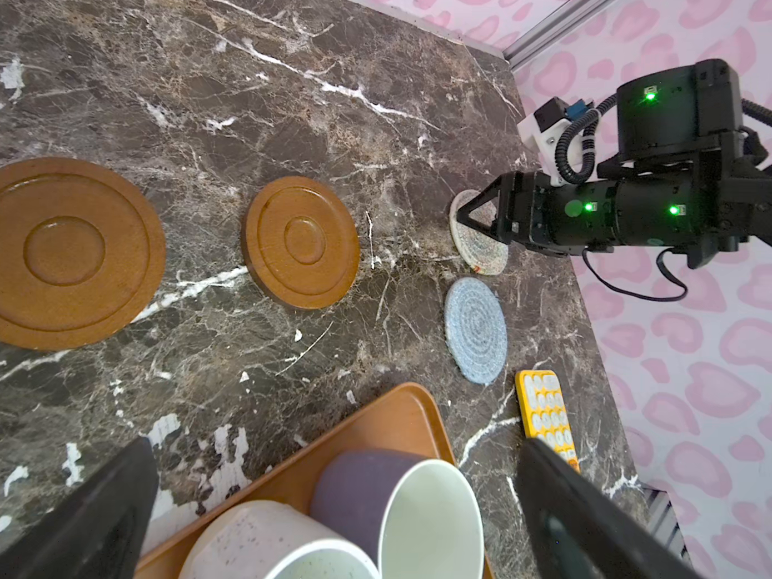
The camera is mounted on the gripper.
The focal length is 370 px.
Query: What's the spacing between the jaw tips and the speckled white mug at pixel column 264, row 541?
Options: 13 centimeters | 55 centimeters | 26 centimeters
Result: 13 centimeters
Query: Is the target, the wooden coaster at pixel column 53, row 240, left or right of where the fingers are?
Options: right | left
Result: left
Query: How much further along its pointing direction must the tool tip go to reach the level of the wooden coaster at pixel column 53, row 240?
Options: 21 centimeters | 10 centimeters | 14 centimeters | 30 centimeters
Result: 14 centimeters
